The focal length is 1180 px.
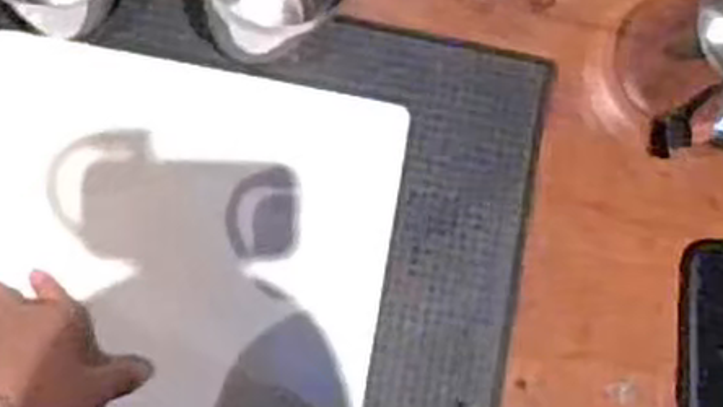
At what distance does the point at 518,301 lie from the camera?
2.424 ft

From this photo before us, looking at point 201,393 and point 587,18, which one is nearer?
point 201,393

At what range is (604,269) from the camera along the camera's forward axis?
75.7 centimetres

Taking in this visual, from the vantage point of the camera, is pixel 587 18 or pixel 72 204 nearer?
pixel 72 204

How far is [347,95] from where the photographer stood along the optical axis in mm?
727

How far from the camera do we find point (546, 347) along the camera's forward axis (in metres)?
0.736

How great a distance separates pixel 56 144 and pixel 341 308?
0.648 ft

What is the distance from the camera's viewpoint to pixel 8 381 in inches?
21.64

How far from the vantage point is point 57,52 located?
694mm

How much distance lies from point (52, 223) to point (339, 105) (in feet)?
0.617

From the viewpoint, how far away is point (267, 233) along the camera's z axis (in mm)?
706

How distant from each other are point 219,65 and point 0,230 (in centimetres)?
16.7

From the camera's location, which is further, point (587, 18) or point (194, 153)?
point (587, 18)

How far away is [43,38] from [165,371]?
8.35 inches

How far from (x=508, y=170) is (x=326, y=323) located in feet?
0.495

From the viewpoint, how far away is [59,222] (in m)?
0.689

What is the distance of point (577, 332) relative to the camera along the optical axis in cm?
74.3

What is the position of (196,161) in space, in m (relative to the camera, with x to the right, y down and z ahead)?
(-0.100, -0.025, 0.707)

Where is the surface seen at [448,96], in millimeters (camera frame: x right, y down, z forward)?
(54, -66, 740)

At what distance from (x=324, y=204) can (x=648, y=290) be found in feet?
0.719

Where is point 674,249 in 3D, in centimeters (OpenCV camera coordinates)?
(19.9, 3.0, 76.9)
